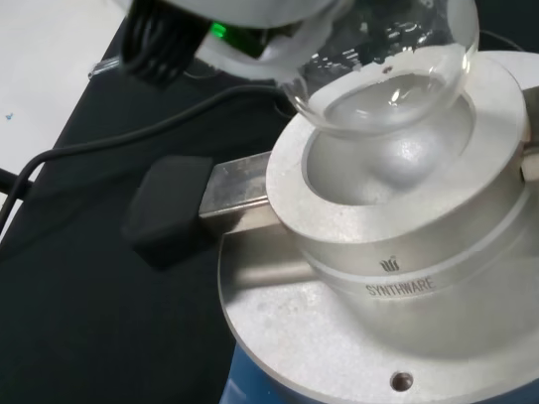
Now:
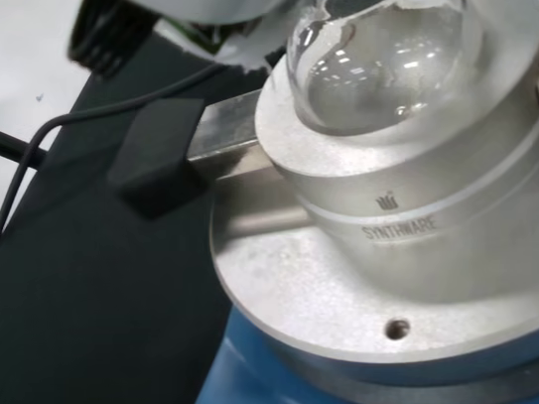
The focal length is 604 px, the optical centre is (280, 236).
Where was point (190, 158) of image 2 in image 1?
[202, 215]
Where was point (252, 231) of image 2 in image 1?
[260, 283]
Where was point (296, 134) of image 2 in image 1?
[305, 200]
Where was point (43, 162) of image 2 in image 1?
[29, 193]
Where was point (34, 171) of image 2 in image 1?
[20, 202]
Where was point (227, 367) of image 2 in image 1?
out of view
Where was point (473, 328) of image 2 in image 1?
[470, 381]
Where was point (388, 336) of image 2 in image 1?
[393, 387]
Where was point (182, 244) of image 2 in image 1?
[173, 280]
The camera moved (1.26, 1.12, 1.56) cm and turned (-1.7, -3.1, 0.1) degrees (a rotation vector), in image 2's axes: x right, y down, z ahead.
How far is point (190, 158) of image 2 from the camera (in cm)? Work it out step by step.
In image 1: (202, 215)
Lens distortion: small
Without the rotation = (202, 215) rotated by (1.7, 3.1, -0.1) degrees = (235, 197)
Disparity in x = 235 - 190 = 45 px
Pixels from centre = 235 - 280 = -45 px
Depth = (focal length * move right - pixels from centre * move ahead) / disparity = (604 * 1.26 - (-45) * 1.56) / 45 = (761.04 - (-70.2)) / 45 = 831.24 / 45 = 18.5 cm
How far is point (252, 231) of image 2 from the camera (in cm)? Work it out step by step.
In image 1: (260, 283)
Lens distortion: small
Without the rotation = (260, 283) rotated by (1.7, 3.1, -0.1) degrees = (293, 265)
Disparity in x = 293 - 252 = 41 px
Pixels from centre = 293 - 280 = 13 px
Depth = (focal length * move right - pixels from centre * move ahead) / disparity = (604 * 1.26 - 13 * 1.56) / 41 = (761.04 - 20.28) / 41 = 740.76 / 41 = 18.1 cm
